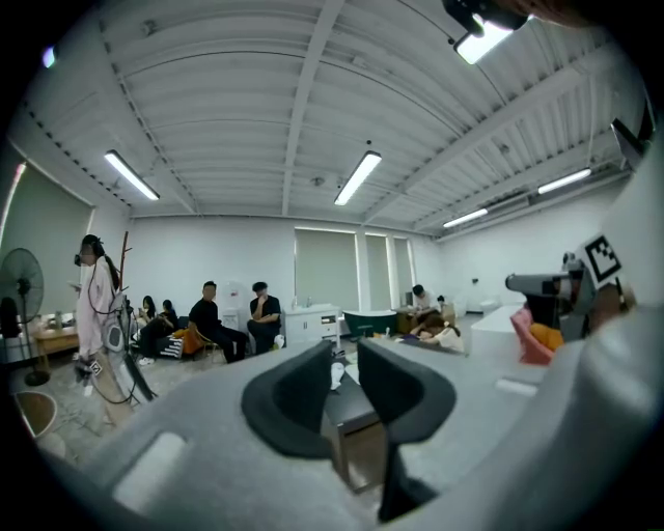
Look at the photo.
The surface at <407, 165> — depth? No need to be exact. 2.0 metres
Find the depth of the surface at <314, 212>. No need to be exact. 3.3 metres
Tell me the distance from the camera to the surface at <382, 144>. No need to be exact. 1.6 metres
